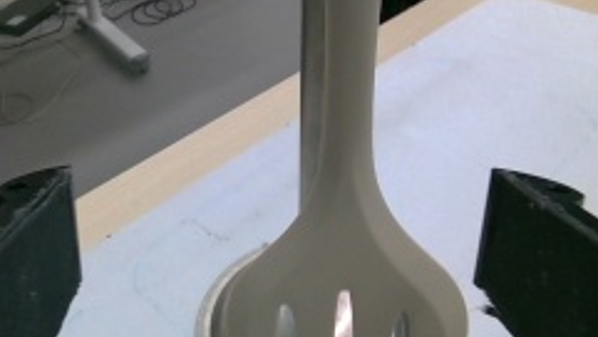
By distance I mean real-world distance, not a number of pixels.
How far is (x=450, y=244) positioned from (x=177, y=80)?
4.780 feet

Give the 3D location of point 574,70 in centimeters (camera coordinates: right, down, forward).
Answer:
(27.6, -9.9, 58.8)

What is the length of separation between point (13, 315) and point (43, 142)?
62.52 inches

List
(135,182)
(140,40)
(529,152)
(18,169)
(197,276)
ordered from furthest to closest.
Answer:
(140,40)
(18,169)
(529,152)
(135,182)
(197,276)

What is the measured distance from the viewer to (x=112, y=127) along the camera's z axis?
60.68 inches

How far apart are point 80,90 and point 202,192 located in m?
1.420

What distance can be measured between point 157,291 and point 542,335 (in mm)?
318

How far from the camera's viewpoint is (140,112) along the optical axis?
5.244ft

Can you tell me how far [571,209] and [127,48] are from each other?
1831mm

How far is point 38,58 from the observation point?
6.018 feet

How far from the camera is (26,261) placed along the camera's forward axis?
0.229ft

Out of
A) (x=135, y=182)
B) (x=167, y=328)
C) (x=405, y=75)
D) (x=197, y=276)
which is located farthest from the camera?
(x=405, y=75)

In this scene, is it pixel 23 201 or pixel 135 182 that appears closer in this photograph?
pixel 23 201

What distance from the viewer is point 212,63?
5.938 feet

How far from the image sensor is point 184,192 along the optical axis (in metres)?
0.445

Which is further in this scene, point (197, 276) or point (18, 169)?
point (18, 169)

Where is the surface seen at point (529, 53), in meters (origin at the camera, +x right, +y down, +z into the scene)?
(0.244, -0.124, 0.616)

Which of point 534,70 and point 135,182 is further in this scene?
point 534,70

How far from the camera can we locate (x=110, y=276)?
377mm

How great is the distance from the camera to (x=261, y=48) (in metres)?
1.884

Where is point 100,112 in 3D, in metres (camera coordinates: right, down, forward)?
(-0.612, -0.173, 1.596)

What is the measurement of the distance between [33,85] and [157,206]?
4.978 feet

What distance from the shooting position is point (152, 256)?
391 millimetres
